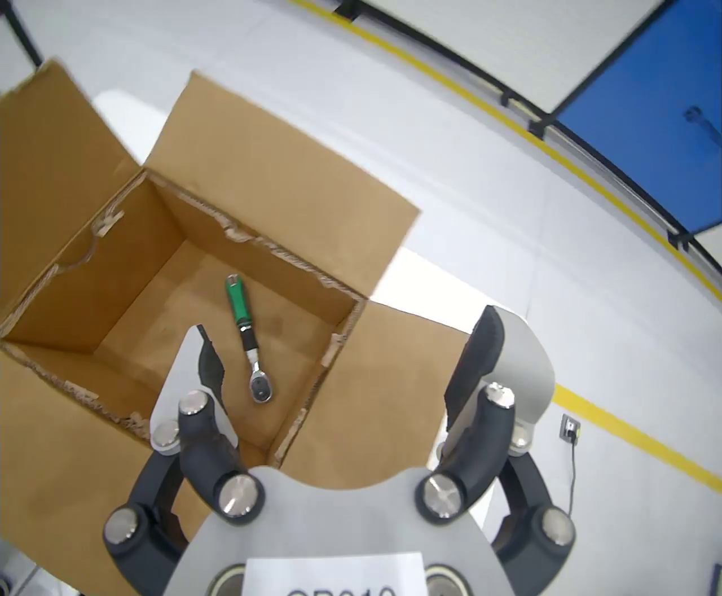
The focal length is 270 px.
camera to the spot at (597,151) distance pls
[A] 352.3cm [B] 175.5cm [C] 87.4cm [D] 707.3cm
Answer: B
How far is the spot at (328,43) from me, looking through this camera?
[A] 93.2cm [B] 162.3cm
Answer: B
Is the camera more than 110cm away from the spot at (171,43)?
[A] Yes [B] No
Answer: A
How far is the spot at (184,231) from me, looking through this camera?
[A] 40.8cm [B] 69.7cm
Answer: A
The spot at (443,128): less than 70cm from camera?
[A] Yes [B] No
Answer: B
